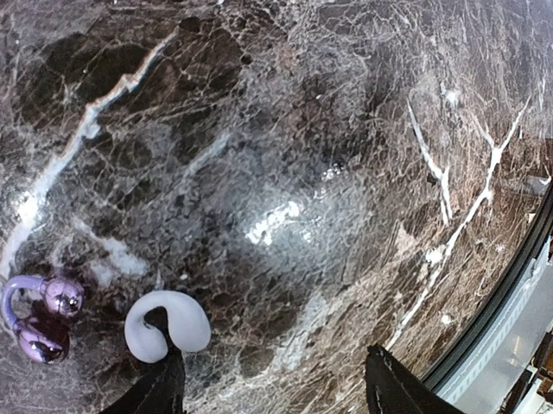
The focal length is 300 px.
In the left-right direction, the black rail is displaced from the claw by 15.7 cm right.
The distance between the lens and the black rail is 19.4 cm.
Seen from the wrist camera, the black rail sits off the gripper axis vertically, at 10.4 cm down.
